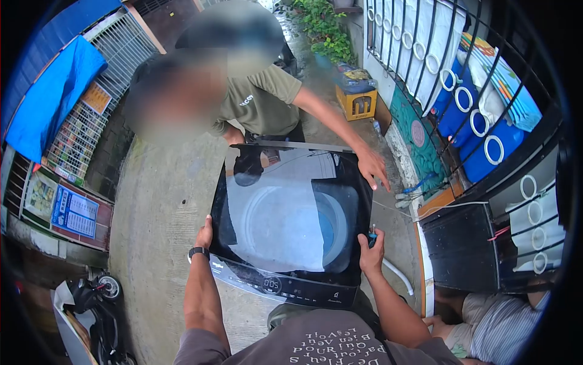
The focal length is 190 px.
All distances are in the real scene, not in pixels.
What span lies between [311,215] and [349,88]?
48.45 inches

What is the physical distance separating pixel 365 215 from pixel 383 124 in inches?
50.70

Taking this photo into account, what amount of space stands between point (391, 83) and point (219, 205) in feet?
5.295

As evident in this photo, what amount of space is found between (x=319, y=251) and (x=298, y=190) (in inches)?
7.77

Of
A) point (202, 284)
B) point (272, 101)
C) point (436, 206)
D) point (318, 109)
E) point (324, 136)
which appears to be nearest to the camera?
point (202, 284)

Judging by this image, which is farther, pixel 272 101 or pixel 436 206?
pixel 436 206

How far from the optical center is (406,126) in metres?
1.248

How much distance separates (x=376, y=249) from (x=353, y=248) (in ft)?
0.221

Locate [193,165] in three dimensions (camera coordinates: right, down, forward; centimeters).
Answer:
(-105.2, -20.1, 197.8)

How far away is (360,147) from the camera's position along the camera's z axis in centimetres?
51.5

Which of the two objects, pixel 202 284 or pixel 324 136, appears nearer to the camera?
pixel 202 284

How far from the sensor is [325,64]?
5.850 feet

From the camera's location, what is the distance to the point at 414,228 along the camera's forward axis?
3.707ft

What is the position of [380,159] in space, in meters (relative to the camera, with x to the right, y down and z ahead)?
(0.290, -0.071, 0.511)

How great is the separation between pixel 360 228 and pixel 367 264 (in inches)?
4.22

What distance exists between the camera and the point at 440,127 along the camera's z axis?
580mm

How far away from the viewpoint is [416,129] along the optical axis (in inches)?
43.49

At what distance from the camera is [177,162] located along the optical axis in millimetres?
2072

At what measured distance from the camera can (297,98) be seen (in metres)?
0.511

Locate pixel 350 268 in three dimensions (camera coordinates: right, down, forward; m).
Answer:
(0.186, 0.242, 0.471)

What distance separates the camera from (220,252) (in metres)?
0.590

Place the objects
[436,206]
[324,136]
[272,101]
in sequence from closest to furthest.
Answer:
[272,101], [436,206], [324,136]
